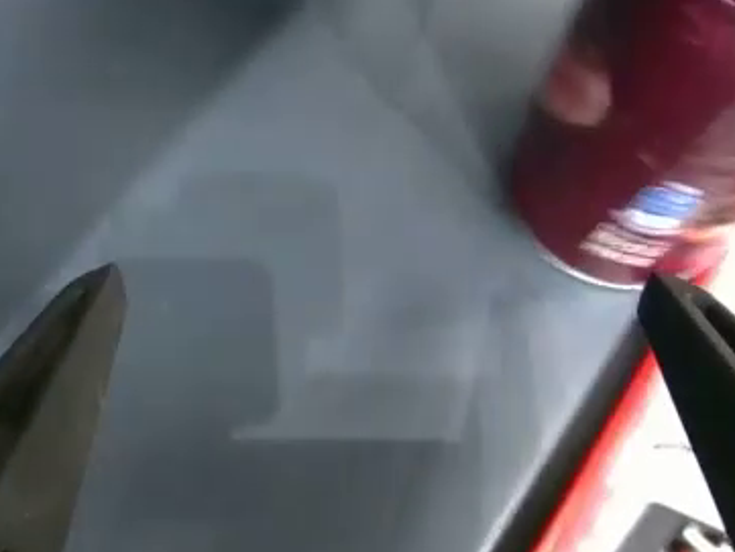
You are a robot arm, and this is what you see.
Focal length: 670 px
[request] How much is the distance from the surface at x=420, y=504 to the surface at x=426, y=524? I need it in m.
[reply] The vector from the surface at x=420, y=504 to the surface at x=426, y=524 has a length of 0.005 m.
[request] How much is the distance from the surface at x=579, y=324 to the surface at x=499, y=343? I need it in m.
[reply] The vector from the surface at x=579, y=324 to the surface at x=499, y=343 has a length of 0.022 m.
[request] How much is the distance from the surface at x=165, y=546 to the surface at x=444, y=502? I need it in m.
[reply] The vector from the surface at x=165, y=546 to the surface at x=444, y=502 has a length of 0.066 m.
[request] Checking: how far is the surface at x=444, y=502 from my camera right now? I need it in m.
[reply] Along the camera's viewing axis, the surface at x=444, y=502 is 0.155 m out.
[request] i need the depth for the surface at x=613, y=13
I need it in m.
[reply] The estimated depth of the surface at x=613, y=13 from the camera is 0.125 m.
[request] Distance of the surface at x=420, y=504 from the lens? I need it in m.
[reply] In this image, the depth of the surface at x=420, y=504 is roughly 0.154 m.
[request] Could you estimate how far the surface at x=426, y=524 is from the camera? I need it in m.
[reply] The surface at x=426, y=524 has a depth from the camera of 0.152 m.
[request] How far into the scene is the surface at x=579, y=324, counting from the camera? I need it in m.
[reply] The range from the camera to the surface at x=579, y=324 is 0.175 m.
